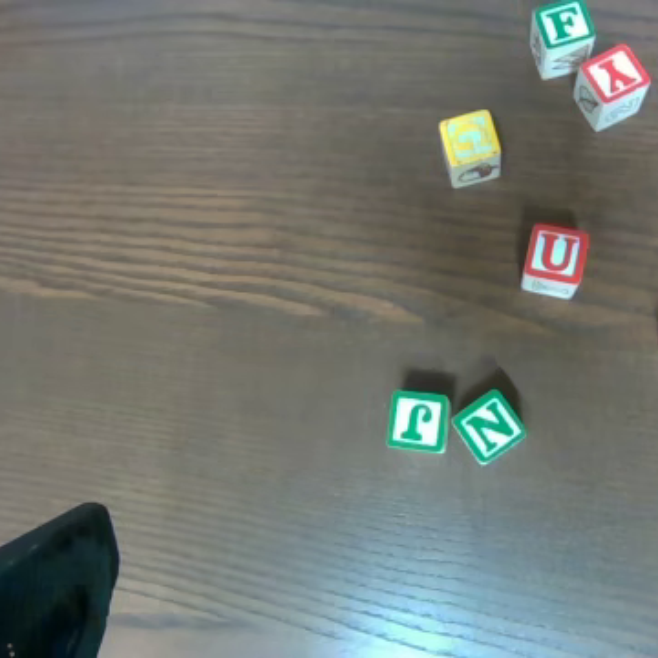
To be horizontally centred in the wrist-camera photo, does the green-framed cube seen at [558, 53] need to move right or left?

Left

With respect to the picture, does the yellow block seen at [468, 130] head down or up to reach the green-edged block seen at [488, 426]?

Down

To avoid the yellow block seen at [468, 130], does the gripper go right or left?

Left

